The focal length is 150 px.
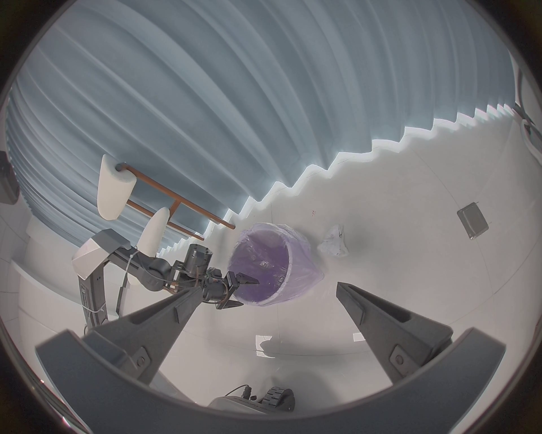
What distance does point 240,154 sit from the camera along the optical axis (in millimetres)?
659

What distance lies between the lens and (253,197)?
0.827 meters

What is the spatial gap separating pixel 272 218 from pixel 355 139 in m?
0.576

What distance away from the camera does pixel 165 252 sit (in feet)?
4.671

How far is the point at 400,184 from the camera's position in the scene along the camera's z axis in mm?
476

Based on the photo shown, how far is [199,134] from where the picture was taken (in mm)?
512

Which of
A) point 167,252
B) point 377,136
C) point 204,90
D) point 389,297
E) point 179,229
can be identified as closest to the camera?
point 389,297

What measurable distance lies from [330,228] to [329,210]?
120mm

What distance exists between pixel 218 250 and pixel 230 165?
55.5cm

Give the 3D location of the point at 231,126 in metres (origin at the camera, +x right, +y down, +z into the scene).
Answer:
(-0.170, -0.395, 0.561)

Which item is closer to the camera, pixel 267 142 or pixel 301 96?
pixel 301 96

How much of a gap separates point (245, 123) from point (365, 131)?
0.509 m

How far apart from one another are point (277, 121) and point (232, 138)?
21.6 centimetres

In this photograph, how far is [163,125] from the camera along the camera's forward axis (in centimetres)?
49.3

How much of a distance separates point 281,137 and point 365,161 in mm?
431

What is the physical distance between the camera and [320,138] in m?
0.574

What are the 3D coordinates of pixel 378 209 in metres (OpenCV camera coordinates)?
(0.425, -0.031, 0.495)

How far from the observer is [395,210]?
0.450 m

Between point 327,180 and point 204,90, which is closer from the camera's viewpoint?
point 204,90

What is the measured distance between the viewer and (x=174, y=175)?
69.9cm

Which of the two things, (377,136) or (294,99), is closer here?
(294,99)

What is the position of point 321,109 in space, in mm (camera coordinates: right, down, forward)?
(211, -451, 503)

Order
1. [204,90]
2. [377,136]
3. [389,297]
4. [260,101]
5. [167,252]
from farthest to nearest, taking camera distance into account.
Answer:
[167,252] > [377,136] > [260,101] > [204,90] > [389,297]
